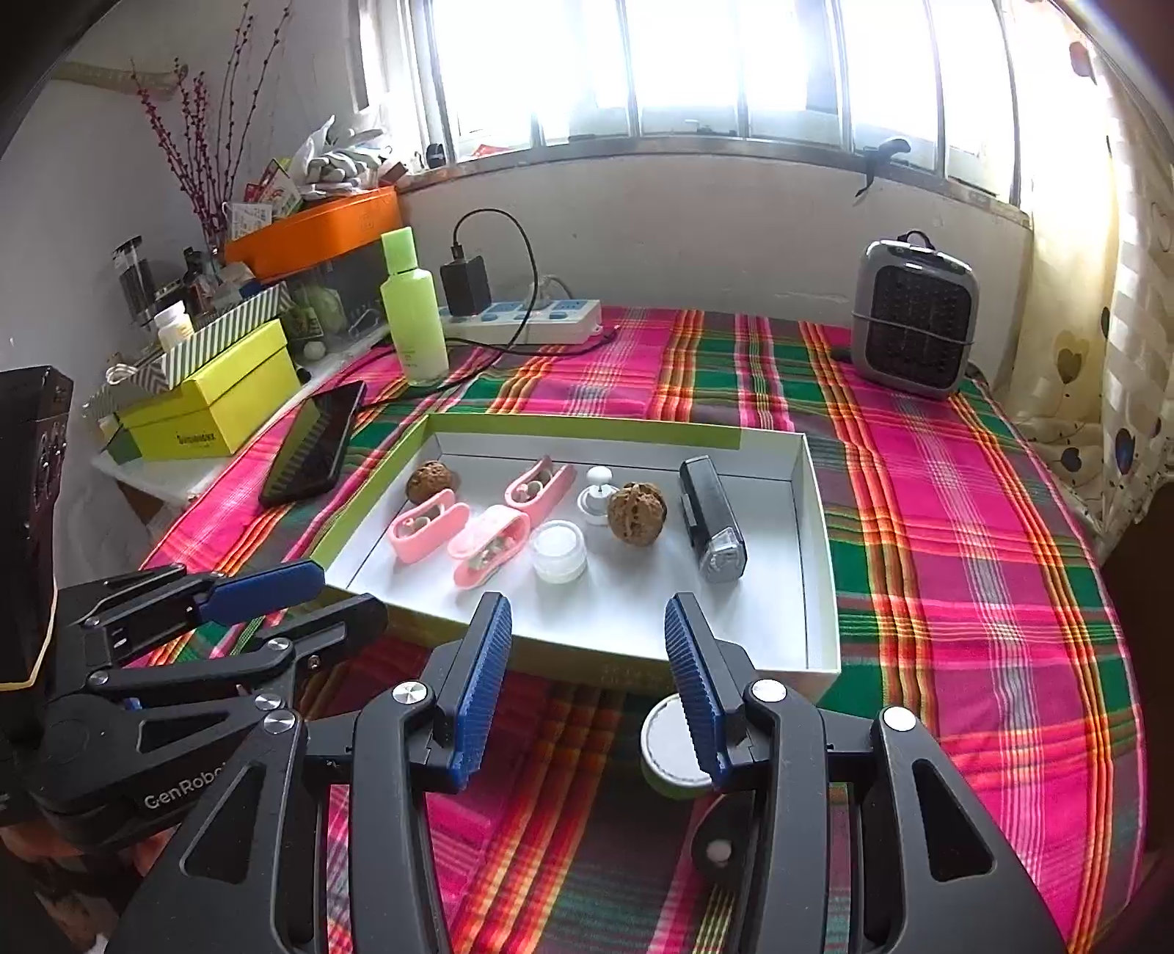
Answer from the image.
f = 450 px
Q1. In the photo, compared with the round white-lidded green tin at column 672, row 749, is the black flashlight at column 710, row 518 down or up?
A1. Up.

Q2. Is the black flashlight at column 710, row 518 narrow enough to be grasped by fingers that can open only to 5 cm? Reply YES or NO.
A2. YES.

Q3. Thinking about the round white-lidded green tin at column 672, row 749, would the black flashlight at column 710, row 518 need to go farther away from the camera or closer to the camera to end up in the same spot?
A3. Closer.

